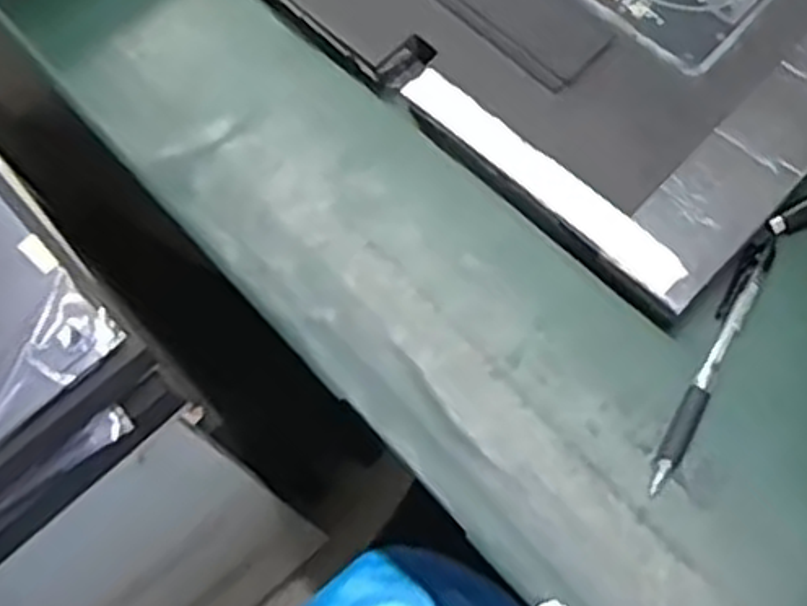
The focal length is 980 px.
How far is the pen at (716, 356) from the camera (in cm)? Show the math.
Edges: (771, 233), (650, 496)
Physical size parallel to the image plane ≈ 13.9 cm
Apparent size = √((771 - 650)² + (496 - 233)²) = 289 px
Depth = focal length × physical size / apparent size = 980 × 13.9 / 289 = 47.1 cm
